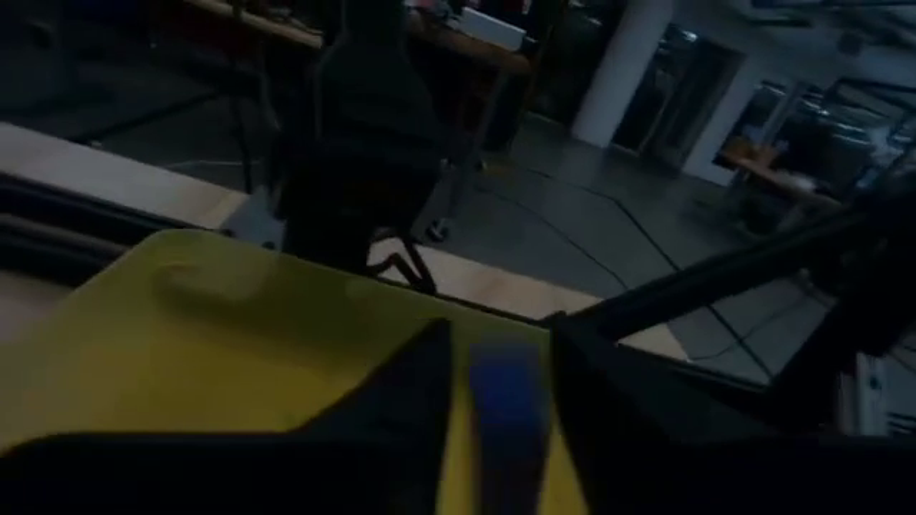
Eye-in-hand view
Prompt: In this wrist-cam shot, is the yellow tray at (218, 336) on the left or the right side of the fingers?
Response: left

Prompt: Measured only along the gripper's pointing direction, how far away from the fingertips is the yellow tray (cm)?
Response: 14

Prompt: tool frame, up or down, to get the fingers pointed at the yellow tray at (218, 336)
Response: down

